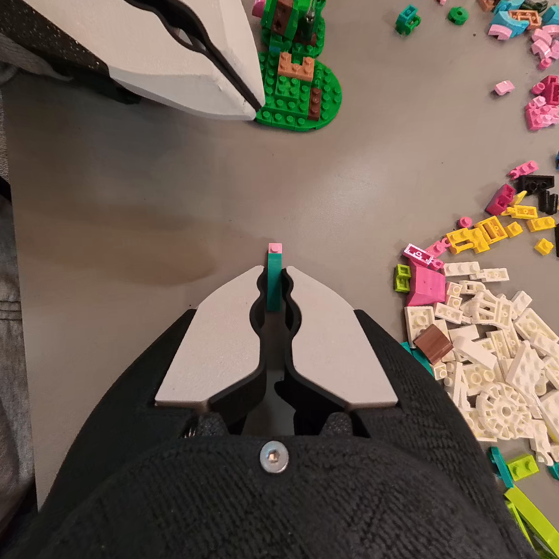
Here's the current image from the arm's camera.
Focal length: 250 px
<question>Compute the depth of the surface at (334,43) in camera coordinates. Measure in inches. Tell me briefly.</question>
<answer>Maybe 7.8 inches.</answer>
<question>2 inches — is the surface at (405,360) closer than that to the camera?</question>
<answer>No.</answer>
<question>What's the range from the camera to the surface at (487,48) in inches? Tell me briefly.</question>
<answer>I'd say 8.3 inches.</answer>
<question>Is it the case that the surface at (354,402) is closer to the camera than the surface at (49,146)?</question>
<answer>Yes.</answer>
